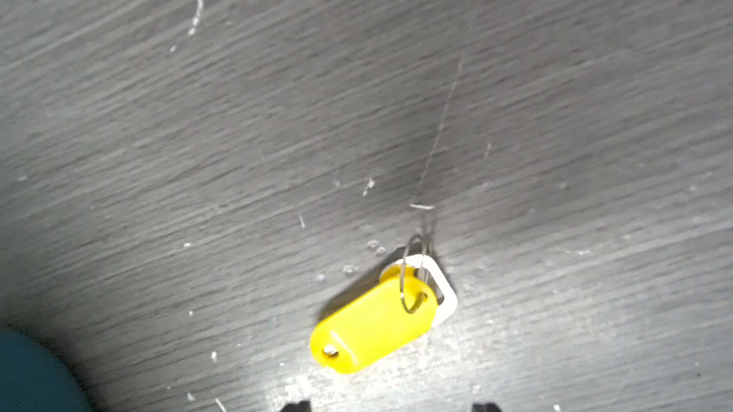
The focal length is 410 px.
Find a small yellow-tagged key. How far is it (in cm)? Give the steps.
Pixel: (384, 319)
Edge pixels: (316, 360), (443, 275)
Size in the image = sqrt((443 - 316)^2 + (360 - 275)^2) = 153 px
True size: about 5.2 cm
Depth = focal length * true size / size in the image = 410 * 5.2 / 153 = 13.9 cm
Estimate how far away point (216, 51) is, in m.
0.128
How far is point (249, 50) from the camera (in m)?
0.127
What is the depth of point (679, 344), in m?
0.129
